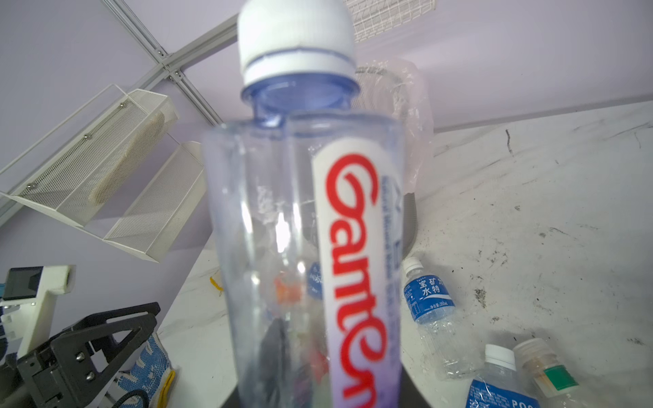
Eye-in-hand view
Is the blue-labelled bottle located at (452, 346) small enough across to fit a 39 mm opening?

no

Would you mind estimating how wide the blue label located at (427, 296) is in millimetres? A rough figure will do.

Best guess: 61 mm.

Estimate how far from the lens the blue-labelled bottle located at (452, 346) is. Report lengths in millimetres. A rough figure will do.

Around 346 mm.

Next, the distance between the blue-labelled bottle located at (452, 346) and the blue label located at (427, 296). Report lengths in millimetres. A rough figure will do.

Straight line: 82 mm.

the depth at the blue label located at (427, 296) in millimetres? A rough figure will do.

About 342 mm.

